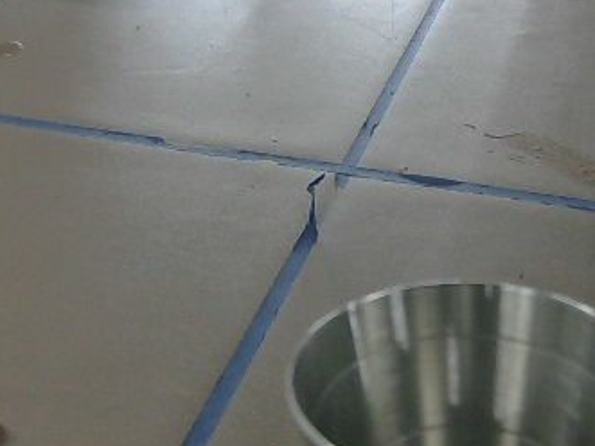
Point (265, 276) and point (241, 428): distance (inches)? Approx. 4.1 inches.
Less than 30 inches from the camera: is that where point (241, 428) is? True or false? True.
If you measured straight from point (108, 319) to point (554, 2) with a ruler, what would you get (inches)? Approx. 20.8 inches.
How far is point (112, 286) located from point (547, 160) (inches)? Approx. 11.2 inches.
